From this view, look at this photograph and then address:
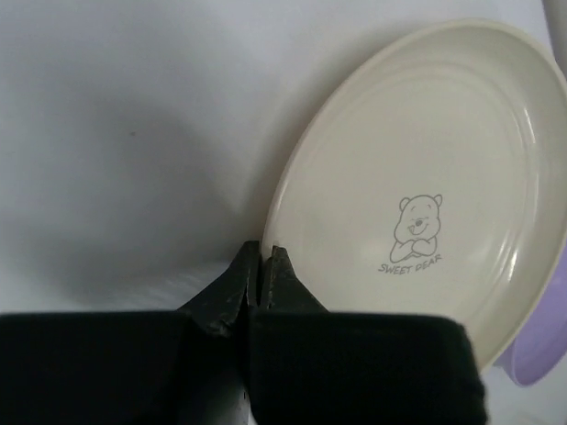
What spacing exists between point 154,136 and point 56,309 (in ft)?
0.214

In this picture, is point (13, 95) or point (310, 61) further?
point (310, 61)

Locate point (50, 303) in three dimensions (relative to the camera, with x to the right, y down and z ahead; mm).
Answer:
(-75, 29, 113)

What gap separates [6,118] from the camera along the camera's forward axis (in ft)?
0.310

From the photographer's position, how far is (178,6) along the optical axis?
11.0 centimetres

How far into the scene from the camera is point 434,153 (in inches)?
7.04

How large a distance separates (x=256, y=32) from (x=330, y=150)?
0.053 metres

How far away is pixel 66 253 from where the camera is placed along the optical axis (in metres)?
0.112

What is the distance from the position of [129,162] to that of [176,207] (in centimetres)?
2.3

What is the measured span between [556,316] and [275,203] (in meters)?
0.406

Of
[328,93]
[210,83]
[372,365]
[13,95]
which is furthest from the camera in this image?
[328,93]

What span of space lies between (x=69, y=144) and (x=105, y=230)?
29 millimetres

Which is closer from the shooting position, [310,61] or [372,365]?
[372,365]

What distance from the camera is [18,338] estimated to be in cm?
3.2

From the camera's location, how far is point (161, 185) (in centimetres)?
12.3

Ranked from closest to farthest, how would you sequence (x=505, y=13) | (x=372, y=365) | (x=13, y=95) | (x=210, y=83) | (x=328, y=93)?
(x=372, y=365) < (x=13, y=95) < (x=210, y=83) < (x=328, y=93) < (x=505, y=13)

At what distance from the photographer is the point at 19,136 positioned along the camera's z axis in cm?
9.7

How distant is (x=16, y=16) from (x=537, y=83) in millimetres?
224

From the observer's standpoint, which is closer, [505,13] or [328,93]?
[328,93]

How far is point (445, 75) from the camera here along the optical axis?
0.166 metres

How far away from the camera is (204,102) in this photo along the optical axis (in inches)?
4.84

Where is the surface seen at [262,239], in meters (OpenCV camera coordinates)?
(-0.008, 0.011, 0.143)

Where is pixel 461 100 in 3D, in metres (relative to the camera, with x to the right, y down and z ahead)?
(0.087, -0.055, 0.176)
